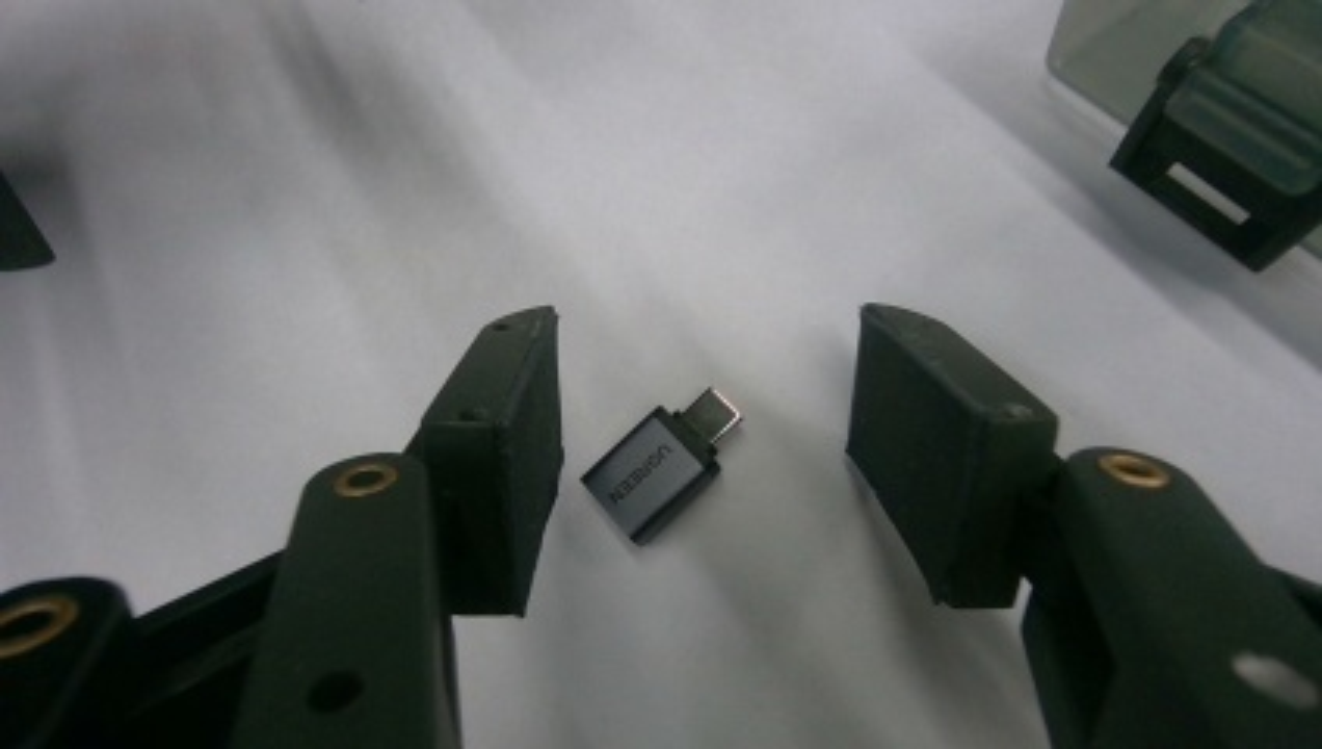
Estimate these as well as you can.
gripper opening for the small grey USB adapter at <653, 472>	0.014m
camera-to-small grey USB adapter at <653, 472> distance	0.106m
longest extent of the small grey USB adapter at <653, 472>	0.025m
